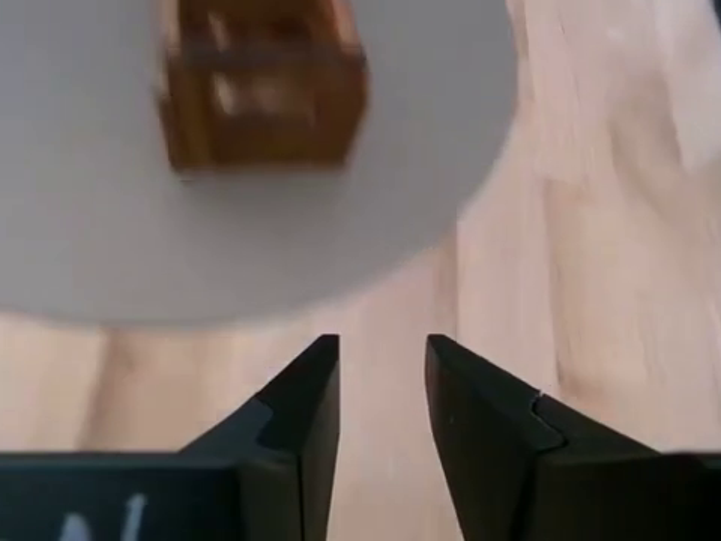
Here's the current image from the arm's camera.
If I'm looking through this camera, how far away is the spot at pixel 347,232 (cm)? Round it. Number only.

22

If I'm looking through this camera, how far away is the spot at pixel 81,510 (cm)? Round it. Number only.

3

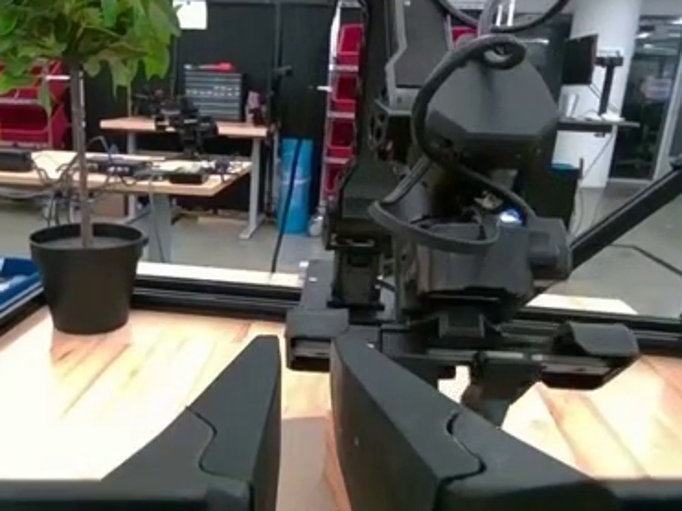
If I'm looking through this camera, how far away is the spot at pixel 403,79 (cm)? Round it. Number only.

42

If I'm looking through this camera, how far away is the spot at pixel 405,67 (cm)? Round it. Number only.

43

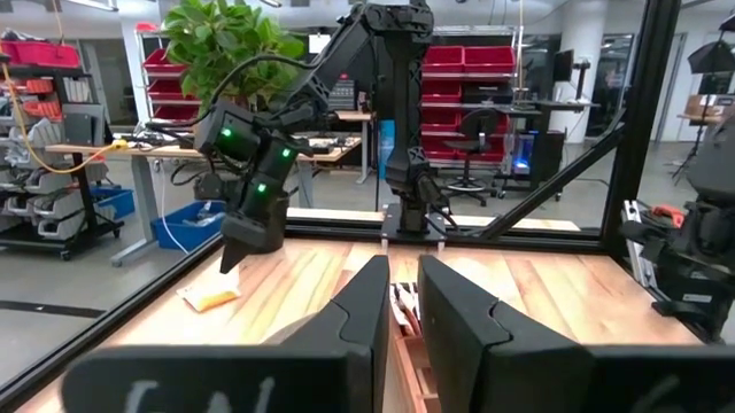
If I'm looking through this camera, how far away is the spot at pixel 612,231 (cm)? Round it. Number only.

66

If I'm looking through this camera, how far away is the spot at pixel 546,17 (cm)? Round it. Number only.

428

